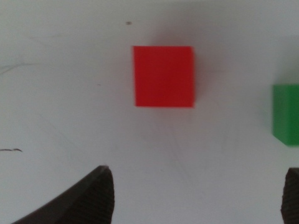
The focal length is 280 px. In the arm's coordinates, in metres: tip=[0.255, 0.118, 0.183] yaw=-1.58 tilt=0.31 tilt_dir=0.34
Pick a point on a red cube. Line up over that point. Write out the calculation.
Red cube: pixel (164, 76)
Spot straight below the gripper: (207, 132)
Offset right in the picture ~ -0.033 m
Offset up in the picture ~ 0.053 m
Picture right, in the arm's axes = (cos(yaw), sin(yaw)) = (cos(-1.58), sin(-1.58)) = (-0.009, -1.000)
Picture up, in the arm's axes = (-sin(yaw), cos(yaw)) = (1.000, -0.009)
Move = offset right * picture right + offset up * picture up = -0.033 * (-0.009, -1.000) + 0.053 * (1.000, -0.009) = (0.053, 0.033) m
Goal = tip + move = (0.255, 0.118) + (0.053, 0.033) = (0.308, 0.151) m
Length of the move = sqrt(0.053**2 + 0.033**2) = 0.062 m
Already lined up (within 0.02 m)? 0.062 >= 0.02, so no
